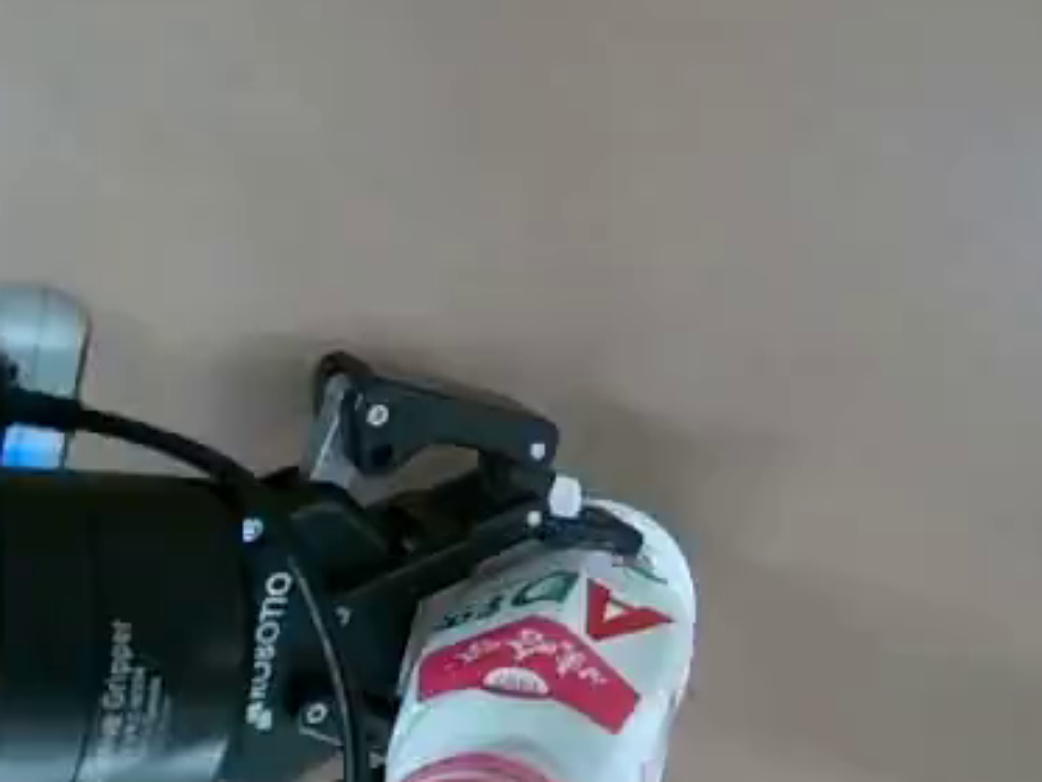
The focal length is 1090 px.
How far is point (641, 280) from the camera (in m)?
0.359
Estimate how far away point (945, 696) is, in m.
0.366
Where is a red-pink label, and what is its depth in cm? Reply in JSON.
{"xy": [534, 660], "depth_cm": 23.3}
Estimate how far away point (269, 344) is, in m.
0.371
